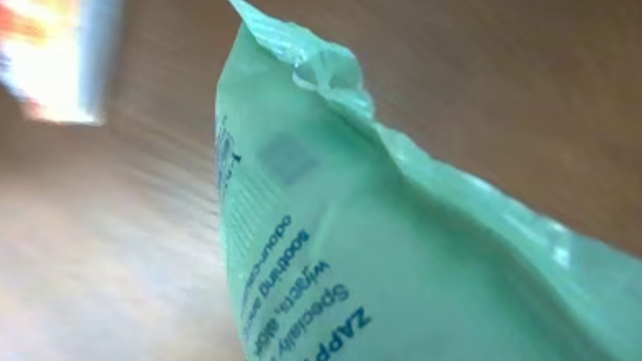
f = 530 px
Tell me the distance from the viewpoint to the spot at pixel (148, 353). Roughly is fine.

Close to 28cm.

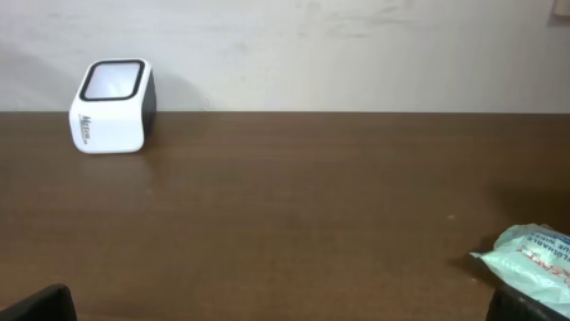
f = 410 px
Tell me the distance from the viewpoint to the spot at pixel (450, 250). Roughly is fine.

Close to 36cm.

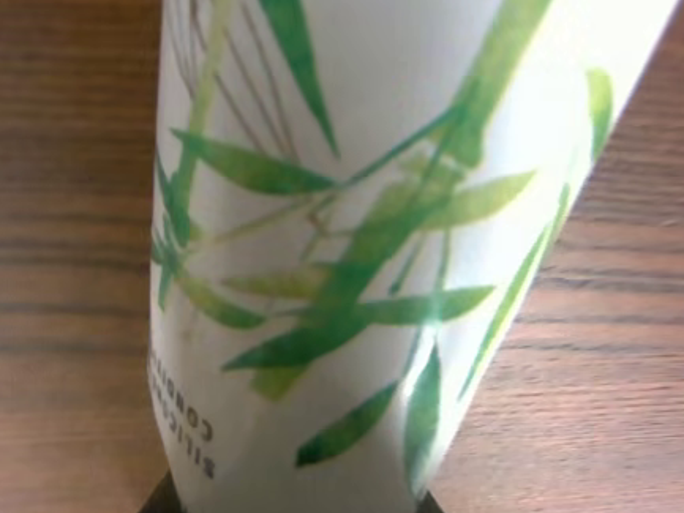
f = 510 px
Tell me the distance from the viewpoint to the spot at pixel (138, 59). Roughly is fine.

Close to 8cm.

